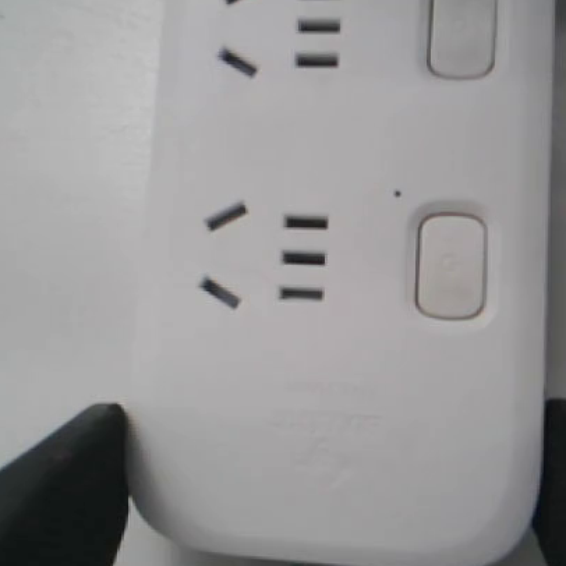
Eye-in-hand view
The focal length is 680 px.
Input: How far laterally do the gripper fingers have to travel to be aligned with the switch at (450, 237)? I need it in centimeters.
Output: 1.9 centimeters to the right
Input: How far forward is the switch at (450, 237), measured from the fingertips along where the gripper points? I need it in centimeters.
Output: about 0.9 centimeters
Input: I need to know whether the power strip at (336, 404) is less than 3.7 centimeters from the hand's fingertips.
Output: yes
